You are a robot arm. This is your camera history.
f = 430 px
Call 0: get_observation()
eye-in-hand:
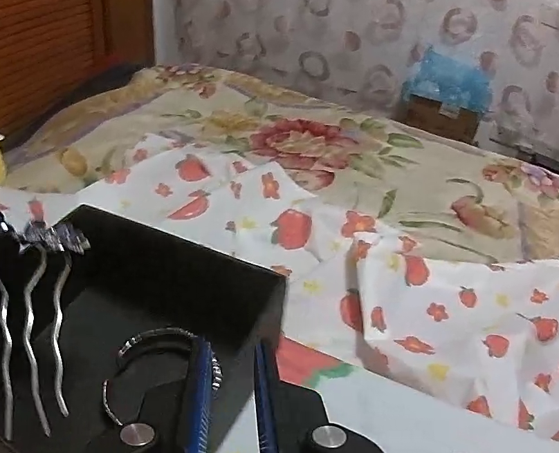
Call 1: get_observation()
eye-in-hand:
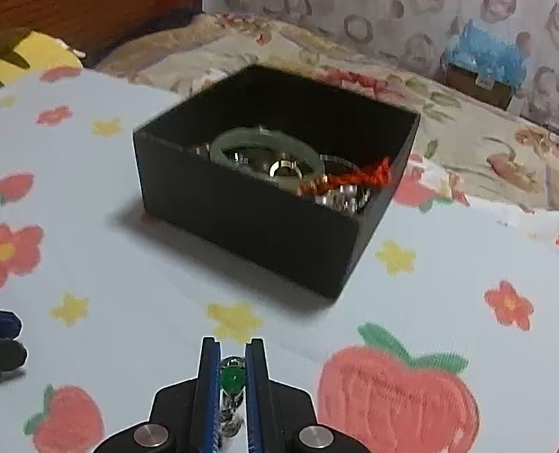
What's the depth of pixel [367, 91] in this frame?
112.8 cm
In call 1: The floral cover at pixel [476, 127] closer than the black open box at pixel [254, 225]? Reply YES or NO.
NO
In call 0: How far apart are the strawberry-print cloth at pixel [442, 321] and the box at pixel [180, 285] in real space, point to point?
48.2 cm
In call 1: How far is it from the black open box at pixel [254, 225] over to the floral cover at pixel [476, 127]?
104.9 cm
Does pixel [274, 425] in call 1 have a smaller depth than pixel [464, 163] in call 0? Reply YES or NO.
YES
